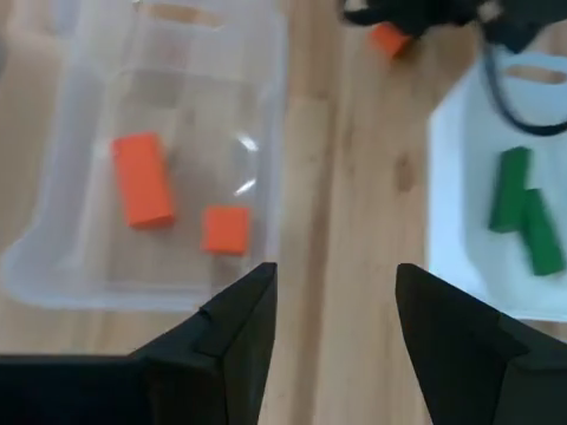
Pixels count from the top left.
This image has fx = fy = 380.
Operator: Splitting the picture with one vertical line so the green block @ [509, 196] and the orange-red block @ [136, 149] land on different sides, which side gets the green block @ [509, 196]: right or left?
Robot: Right
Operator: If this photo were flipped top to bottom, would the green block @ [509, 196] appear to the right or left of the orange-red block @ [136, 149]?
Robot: Right
